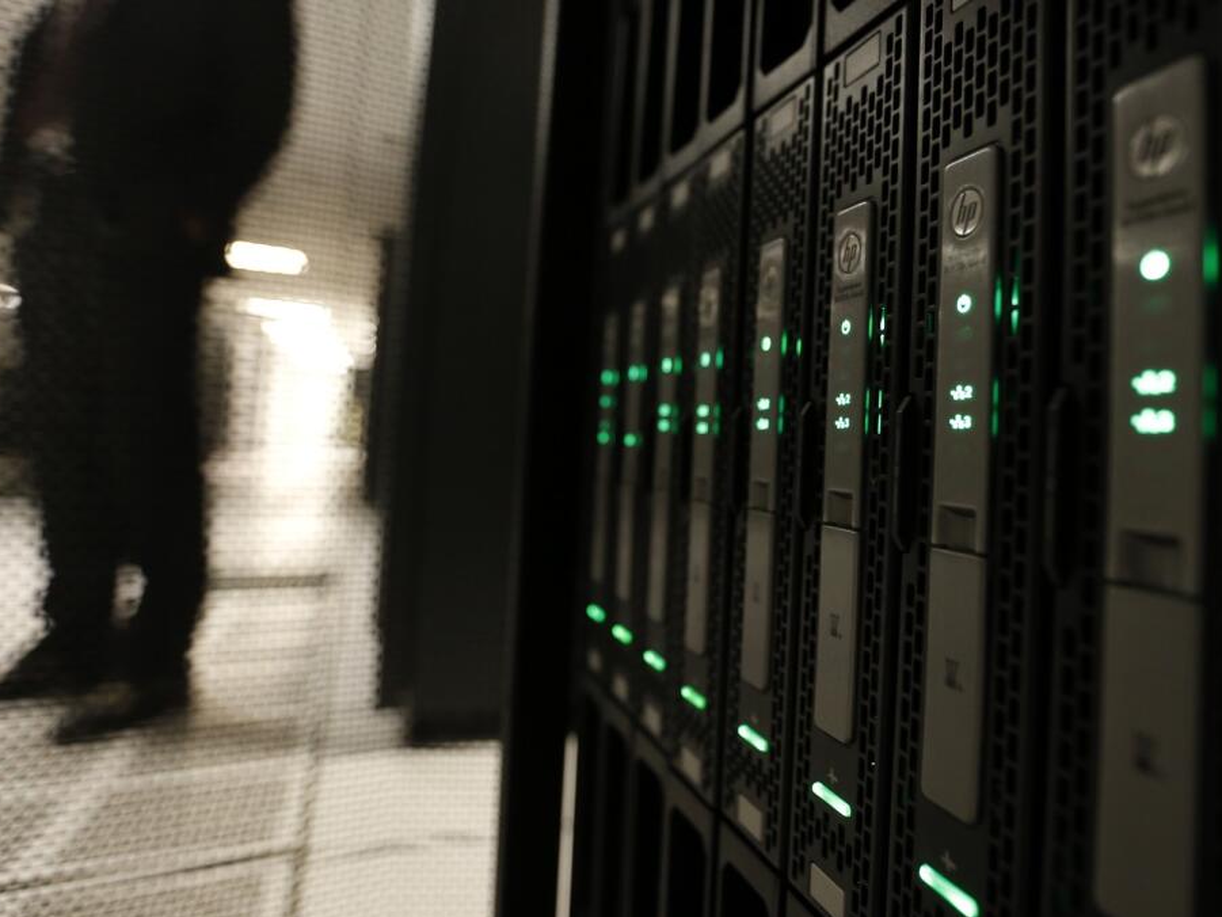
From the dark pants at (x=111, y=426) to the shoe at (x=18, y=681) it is 42 cm.
